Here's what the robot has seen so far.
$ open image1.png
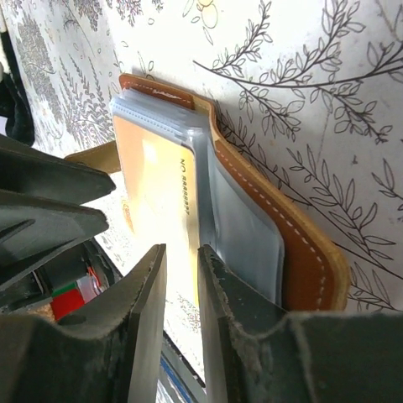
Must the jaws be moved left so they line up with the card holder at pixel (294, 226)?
No.
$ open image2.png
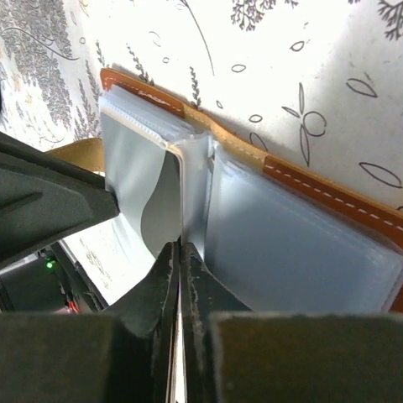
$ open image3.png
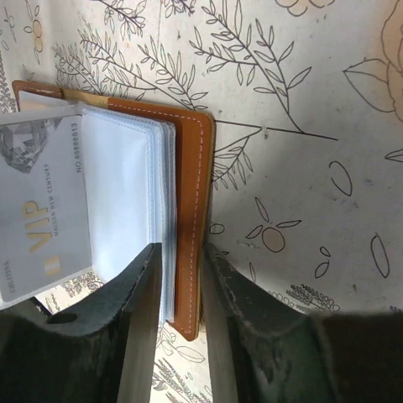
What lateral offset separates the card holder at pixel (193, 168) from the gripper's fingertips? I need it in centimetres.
Right by 0.5 cm.
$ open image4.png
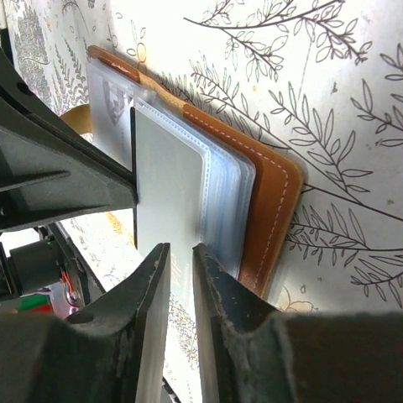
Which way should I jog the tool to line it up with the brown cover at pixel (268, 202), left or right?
Right.
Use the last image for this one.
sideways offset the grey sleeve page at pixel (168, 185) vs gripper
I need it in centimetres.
Left by 0.6 cm.
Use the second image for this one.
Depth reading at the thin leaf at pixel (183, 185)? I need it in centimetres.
About 12.6 cm.
